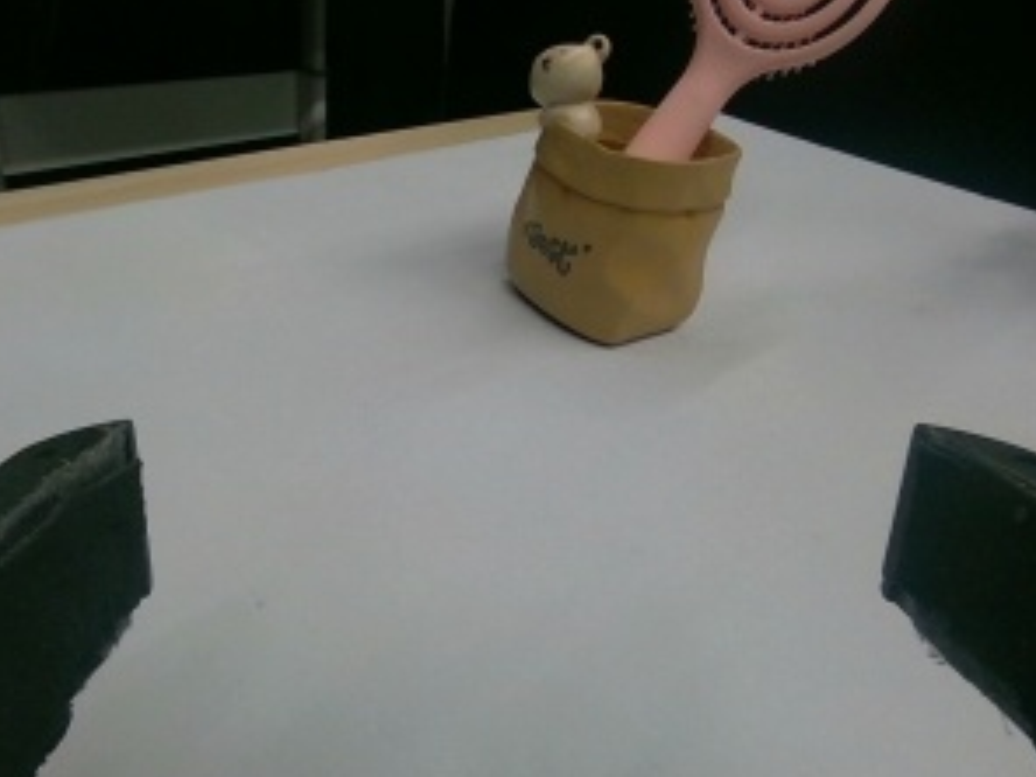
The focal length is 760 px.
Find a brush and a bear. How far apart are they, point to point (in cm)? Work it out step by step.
Brush: pixel (761, 33), depth ≈ 26.7 cm
Bear: pixel (572, 78), depth ≈ 28.4 cm
Offset in the image plane ≈ 6.5 cm
Depth offset = 28.4 − 26.7 = 1.7 cm
Straight-line distance = √(offset in the image plane² + depth offset²) = √(6.5² + 1.7²) = 6.7 cm
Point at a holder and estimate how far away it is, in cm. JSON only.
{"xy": [617, 243], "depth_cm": 28.4}
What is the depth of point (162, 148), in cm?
173.1
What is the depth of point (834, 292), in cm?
38.2
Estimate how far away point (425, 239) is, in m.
0.378
